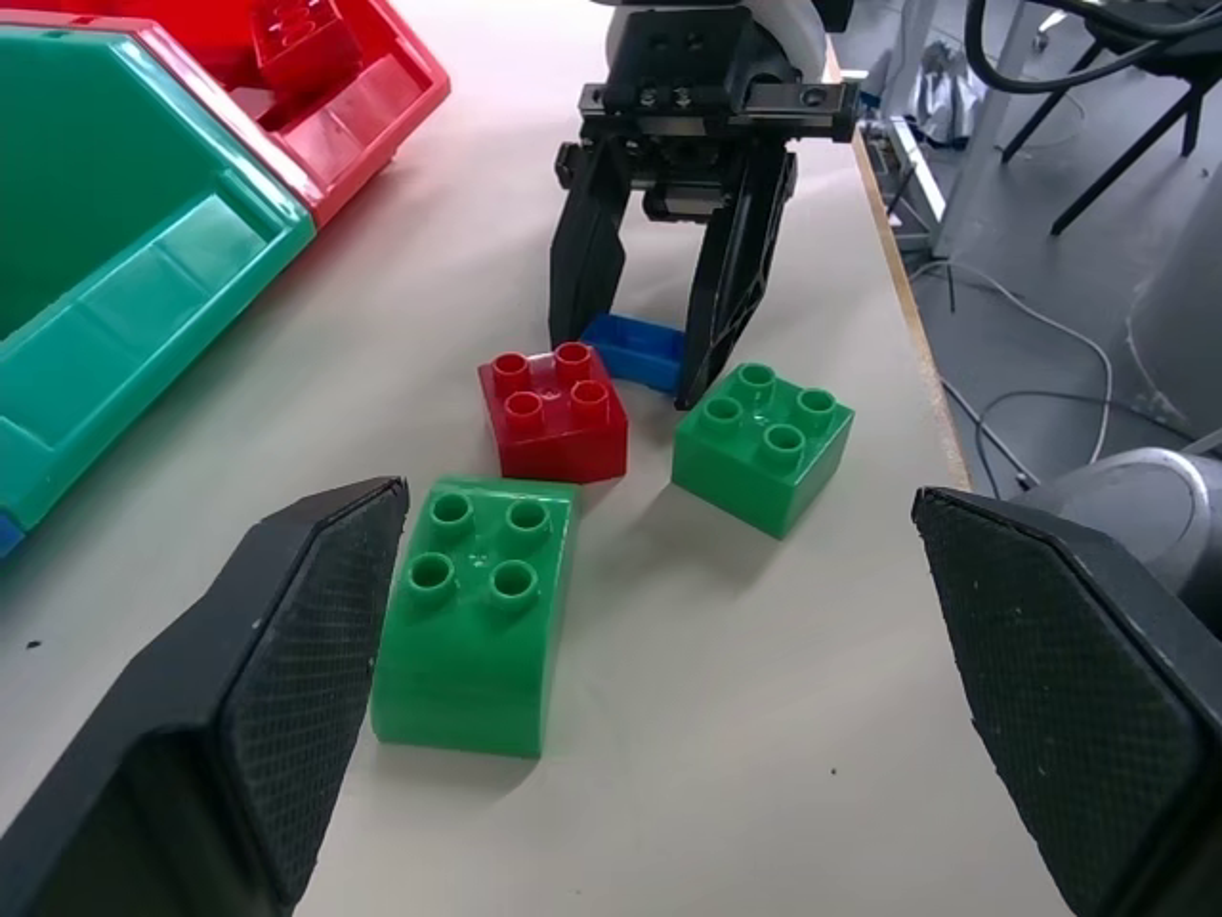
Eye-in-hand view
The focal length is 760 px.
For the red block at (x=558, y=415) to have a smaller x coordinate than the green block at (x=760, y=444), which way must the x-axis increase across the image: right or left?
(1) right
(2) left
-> 1
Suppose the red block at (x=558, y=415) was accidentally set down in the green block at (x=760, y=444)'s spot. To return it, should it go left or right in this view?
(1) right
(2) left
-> 2
